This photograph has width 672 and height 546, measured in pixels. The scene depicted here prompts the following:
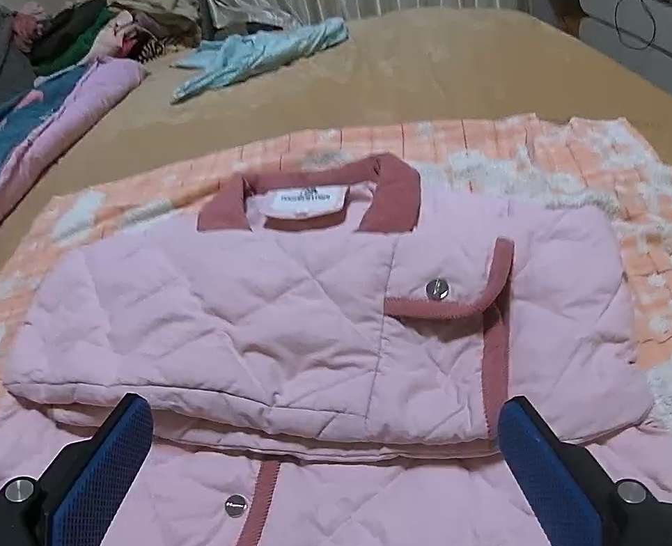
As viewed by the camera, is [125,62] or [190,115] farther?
[125,62]

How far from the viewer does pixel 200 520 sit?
0.214 m

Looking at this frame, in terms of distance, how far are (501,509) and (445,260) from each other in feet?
0.519

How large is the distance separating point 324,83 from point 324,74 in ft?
0.226

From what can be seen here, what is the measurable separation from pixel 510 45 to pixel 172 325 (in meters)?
1.004

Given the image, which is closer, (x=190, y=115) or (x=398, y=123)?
(x=398, y=123)

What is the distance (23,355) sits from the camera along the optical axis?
0.303 meters

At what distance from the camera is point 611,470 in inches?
7.31

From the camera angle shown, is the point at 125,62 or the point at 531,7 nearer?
the point at 125,62

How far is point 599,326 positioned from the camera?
24.0 centimetres

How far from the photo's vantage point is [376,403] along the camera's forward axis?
0.231 meters

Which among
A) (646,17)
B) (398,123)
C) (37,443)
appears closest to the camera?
(37,443)

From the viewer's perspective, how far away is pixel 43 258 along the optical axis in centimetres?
52.7

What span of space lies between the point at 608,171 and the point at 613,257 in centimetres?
22.6

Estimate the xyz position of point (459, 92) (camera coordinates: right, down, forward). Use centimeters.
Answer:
(21.3, -31.1, 67.0)

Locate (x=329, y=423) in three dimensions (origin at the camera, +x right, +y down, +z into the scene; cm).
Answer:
(-0.3, 8.5, 23.1)

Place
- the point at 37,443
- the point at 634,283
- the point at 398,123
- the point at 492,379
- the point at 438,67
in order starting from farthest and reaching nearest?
the point at 438,67
the point at 398,123
the point at 634,283
the point at 37,443
the point at 492,379

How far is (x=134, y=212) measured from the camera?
543mm

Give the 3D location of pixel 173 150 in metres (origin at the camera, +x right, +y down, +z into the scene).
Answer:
(-0.289, -0.221, 0.706)

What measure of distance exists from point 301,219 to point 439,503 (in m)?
0.302

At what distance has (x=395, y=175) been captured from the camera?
0.424 metres

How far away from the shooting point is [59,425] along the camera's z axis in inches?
10.90

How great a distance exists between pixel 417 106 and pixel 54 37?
6.055 ft
